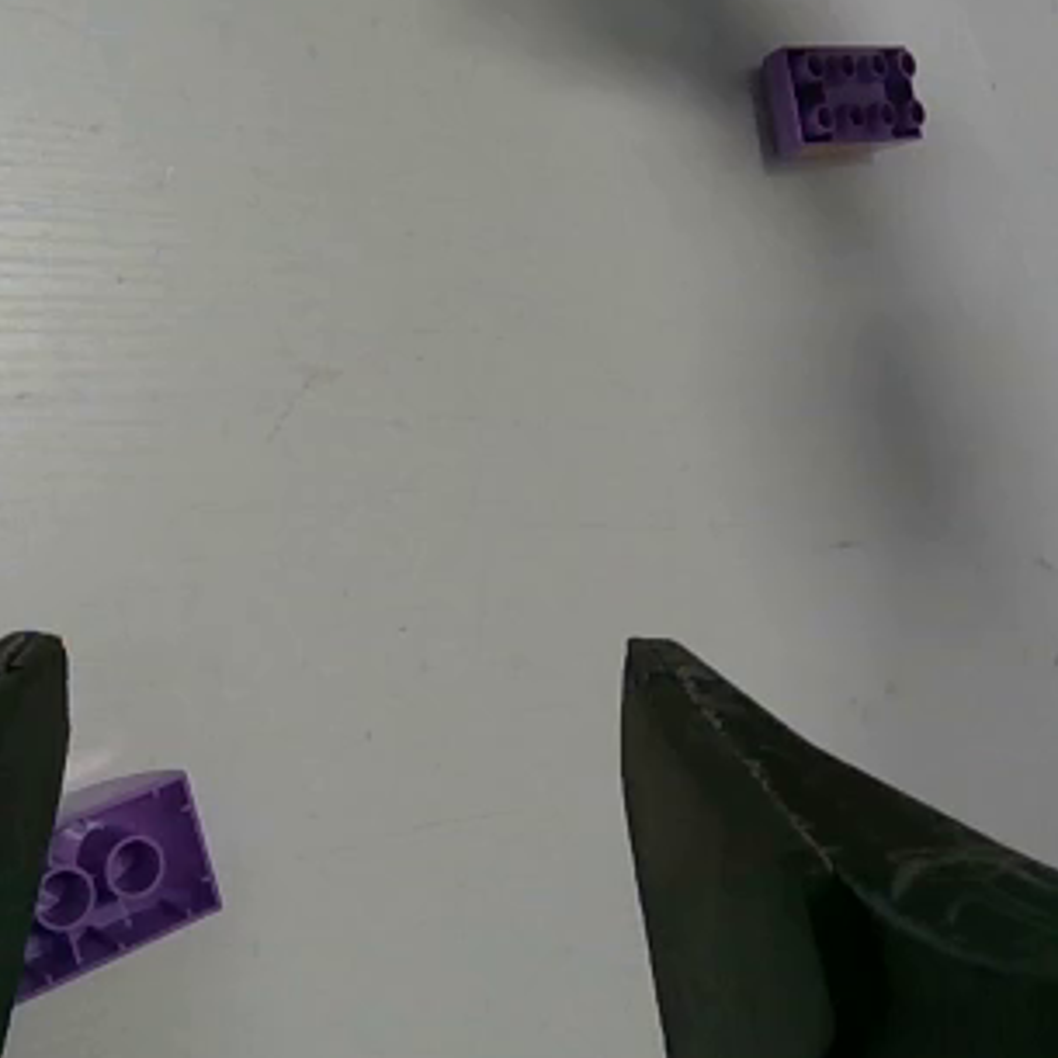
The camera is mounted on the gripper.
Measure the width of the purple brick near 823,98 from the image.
33 millimetres.

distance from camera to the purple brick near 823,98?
428 millimetres.

